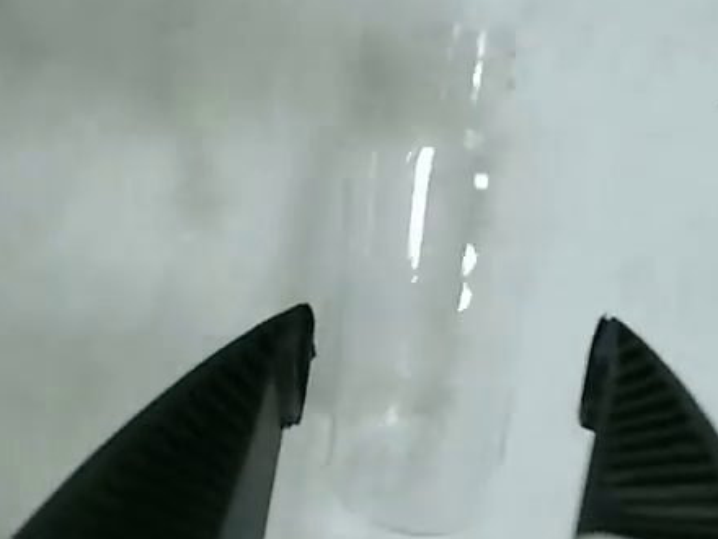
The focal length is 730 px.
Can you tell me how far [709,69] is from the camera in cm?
16.6

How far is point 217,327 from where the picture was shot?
194 mm

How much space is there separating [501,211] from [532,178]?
11 millimetres

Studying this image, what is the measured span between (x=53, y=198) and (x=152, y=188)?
0.02 m

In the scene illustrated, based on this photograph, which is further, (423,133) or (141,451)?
(423,133)

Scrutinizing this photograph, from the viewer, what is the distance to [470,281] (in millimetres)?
187

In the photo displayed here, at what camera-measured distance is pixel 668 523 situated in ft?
0.28

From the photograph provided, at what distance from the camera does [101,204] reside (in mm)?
181

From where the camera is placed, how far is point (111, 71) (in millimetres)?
169

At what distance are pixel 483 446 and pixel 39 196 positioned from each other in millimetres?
133

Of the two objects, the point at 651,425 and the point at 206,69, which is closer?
the point at 651,425

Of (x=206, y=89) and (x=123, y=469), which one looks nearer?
(x=123, y=469)

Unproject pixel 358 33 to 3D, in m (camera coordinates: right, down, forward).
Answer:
(0.000, -0.053, 0.164)

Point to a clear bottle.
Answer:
(415, 356)

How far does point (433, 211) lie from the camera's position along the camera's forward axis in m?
0.18

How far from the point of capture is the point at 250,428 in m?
0.11

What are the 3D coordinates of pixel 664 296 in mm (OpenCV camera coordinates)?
(79, 7, 188)

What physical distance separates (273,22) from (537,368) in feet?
0.36
